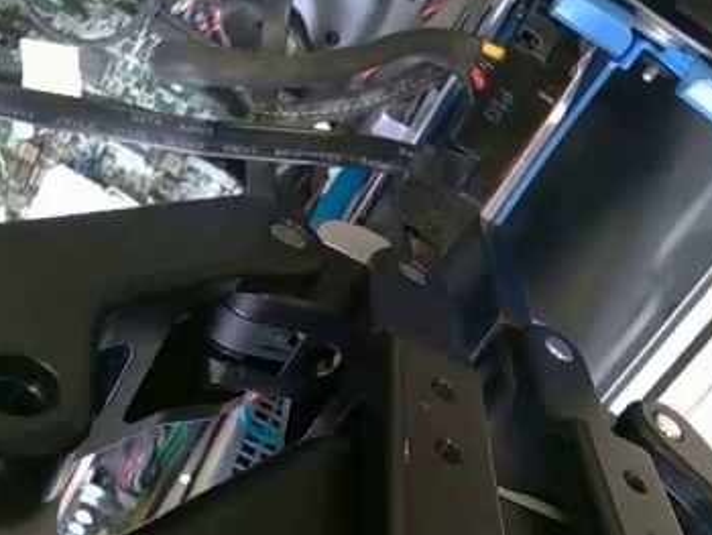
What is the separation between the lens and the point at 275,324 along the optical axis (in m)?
0.107

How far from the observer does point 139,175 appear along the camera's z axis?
12.80 inches

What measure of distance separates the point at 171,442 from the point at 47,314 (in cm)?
24.9

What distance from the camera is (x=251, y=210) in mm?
113

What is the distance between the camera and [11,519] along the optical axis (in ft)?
0.229

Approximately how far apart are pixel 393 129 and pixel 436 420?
0.474 ft

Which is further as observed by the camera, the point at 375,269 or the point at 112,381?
the point at 375,269

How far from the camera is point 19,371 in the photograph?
0.074 meters

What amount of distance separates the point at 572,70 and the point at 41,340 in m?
0.128

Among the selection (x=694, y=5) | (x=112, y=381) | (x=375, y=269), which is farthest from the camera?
(x=694, y=5)

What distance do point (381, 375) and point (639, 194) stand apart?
0.527ft

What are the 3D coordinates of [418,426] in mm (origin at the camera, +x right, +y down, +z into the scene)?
(7, 17, 84)

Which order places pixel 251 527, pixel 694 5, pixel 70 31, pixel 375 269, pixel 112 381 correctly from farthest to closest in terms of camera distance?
1. pixel 70 31
2. pixel 694 5
3. pixel 375 269
4. pixel 112 381
5. pixel 251 527

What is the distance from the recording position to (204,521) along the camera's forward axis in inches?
2.86

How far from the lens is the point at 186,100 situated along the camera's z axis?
310 millimetres

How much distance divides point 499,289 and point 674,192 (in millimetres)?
107

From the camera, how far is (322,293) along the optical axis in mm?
112

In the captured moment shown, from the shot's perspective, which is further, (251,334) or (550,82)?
(550,82)

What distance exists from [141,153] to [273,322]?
0.232 m

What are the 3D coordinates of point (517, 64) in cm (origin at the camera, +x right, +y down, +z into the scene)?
(3.3, -4.1, 16.0)

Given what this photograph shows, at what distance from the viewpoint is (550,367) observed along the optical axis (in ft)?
0.368

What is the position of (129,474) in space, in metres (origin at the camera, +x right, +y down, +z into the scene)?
(-0.080, 0.074, 0.290)

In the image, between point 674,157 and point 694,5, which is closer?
point 694,5
